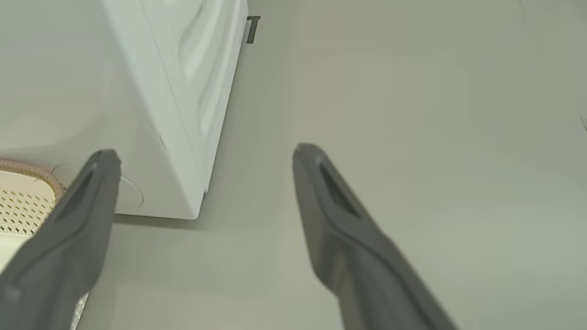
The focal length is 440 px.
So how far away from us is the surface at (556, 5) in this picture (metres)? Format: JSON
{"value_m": 0.765}

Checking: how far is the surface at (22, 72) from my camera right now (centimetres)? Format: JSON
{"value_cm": 33.1}

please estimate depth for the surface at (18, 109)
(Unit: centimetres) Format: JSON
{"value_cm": 37.4}

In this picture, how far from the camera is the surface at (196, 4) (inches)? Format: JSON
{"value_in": 18.6}

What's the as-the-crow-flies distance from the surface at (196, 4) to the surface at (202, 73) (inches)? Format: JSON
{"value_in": 3.2}

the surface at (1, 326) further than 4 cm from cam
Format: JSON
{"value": true}

